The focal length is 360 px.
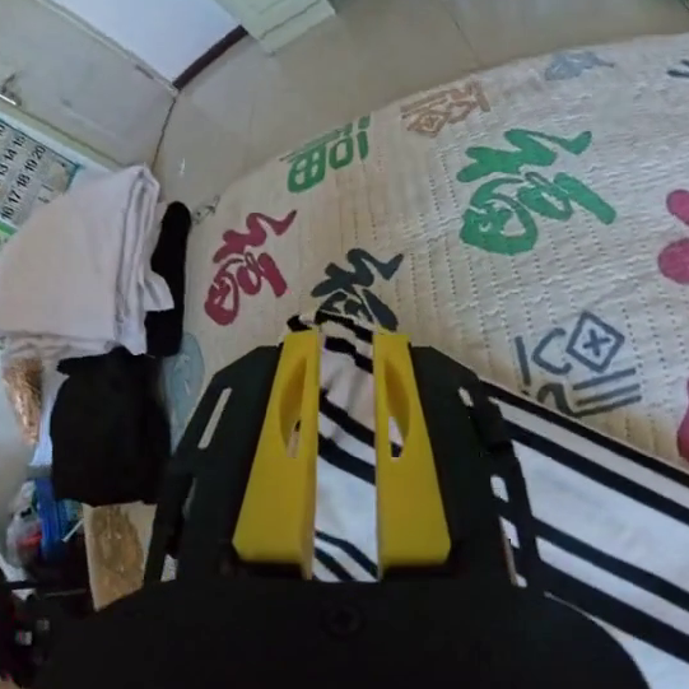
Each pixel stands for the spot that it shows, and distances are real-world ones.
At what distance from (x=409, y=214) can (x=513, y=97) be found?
127 mm

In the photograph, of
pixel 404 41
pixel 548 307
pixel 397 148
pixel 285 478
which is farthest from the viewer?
pixel 404 41

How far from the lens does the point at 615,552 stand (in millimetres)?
119

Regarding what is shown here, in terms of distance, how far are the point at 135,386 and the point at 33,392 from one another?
0.856 meters

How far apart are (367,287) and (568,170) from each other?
0.151 metres

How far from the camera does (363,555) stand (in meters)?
0.185

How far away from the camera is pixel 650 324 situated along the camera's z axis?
139mm

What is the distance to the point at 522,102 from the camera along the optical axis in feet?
0.674

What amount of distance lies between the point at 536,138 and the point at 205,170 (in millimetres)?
1387

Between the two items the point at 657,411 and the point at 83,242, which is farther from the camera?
the point at 83,242

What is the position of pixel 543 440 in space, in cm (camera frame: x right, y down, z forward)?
(9.4, 4.5, 15.0)

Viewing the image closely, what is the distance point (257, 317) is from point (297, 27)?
1.614m

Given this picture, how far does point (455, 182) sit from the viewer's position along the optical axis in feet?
0.718

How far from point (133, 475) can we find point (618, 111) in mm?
491

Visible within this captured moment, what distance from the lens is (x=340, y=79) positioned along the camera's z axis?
3.182ft

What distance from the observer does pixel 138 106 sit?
158.4cm

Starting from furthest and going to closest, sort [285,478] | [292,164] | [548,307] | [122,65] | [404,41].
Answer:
[122,65] → [404,41] → [292,164] → [548,307] → [285,478]

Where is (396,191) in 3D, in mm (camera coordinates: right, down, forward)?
(37, -110, 242)

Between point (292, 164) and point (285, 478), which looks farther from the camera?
point (292, 164)

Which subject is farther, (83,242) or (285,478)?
(83,242)

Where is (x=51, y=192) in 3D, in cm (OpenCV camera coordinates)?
(-127.0, -65.2, 115.9)

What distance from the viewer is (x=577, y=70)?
188 millimetres

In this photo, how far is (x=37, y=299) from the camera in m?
0.280
